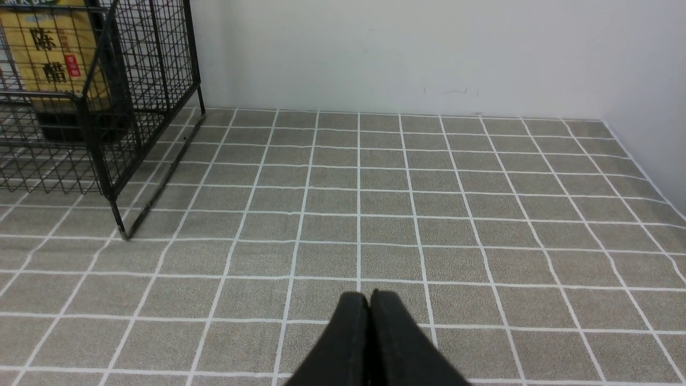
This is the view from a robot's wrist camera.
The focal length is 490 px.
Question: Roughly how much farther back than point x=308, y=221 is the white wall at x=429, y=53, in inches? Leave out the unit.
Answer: 5.4

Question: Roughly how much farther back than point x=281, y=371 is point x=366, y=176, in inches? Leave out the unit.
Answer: 7.3

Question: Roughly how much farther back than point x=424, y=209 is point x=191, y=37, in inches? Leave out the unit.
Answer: 3.6

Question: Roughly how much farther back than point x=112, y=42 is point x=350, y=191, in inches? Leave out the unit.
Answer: 3.3

